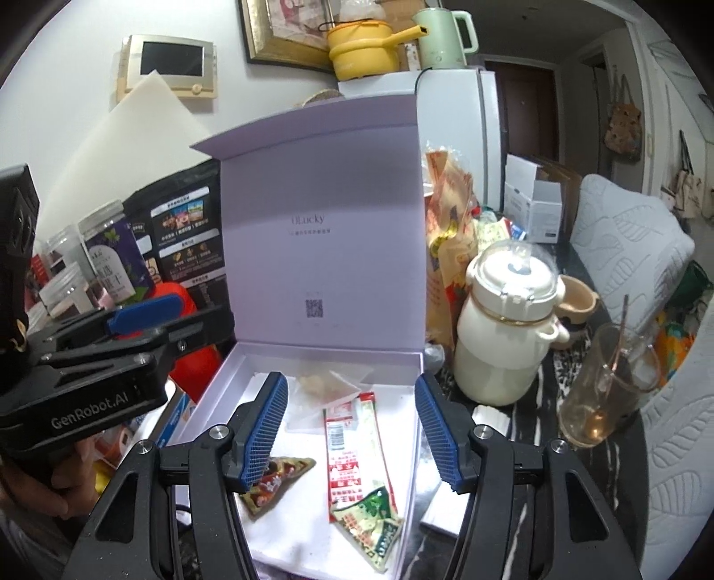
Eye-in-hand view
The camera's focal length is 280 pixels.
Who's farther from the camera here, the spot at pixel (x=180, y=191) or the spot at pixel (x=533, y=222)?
the spot at pixel (x=533, y=222)
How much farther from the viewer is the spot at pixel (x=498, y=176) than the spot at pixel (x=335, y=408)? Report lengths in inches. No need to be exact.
roughly 17 in
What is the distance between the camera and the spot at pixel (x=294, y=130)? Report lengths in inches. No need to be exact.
roughly 9 in
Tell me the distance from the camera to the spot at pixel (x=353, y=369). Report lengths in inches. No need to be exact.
roughly 12 in
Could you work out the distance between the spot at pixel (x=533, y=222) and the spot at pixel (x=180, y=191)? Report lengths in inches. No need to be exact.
roughly 27 in
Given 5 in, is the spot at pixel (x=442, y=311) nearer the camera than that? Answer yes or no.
no
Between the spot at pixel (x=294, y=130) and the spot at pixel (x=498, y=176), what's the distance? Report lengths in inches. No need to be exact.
roughly 29 in
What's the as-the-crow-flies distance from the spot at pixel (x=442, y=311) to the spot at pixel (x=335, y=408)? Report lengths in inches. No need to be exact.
roughly 6 in
